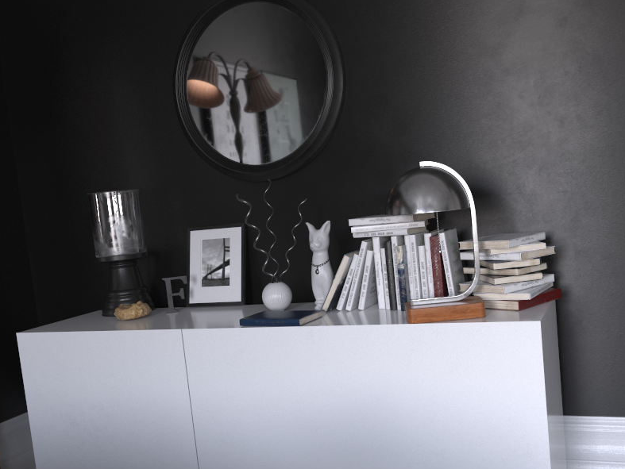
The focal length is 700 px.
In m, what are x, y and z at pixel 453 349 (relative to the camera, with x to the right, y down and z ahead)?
(0.51, 0.42, 2.51)

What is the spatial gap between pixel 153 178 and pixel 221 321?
1058mm

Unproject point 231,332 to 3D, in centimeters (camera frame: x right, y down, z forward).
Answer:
(-33, 40, 289)

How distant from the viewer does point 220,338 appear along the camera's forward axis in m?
2.91

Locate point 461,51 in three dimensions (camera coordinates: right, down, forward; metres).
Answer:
(0.64, -0.79, 3.05)

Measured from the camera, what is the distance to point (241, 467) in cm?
293

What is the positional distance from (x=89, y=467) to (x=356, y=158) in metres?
1.89

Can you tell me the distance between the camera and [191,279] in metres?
3.63

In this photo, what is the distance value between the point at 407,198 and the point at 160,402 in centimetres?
143

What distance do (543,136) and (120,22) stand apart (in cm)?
223

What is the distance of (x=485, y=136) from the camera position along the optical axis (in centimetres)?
304

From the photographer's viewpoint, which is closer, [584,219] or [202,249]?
[584,219]

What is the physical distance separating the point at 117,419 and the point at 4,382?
1.12 meters

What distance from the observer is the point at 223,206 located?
3.61 metres

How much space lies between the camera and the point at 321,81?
3.30 metres

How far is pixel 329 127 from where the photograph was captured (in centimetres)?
329

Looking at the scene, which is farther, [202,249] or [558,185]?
[202,249]

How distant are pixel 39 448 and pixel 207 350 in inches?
43.7

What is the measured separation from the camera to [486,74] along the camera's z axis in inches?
119

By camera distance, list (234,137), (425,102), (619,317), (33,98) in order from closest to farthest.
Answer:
(619,317)
(425,102)
(234,137)
(33,98)

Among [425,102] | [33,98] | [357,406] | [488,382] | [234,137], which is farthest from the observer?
[33,98]

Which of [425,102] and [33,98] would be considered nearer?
[425,102]

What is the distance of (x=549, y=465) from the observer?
2.40 metres
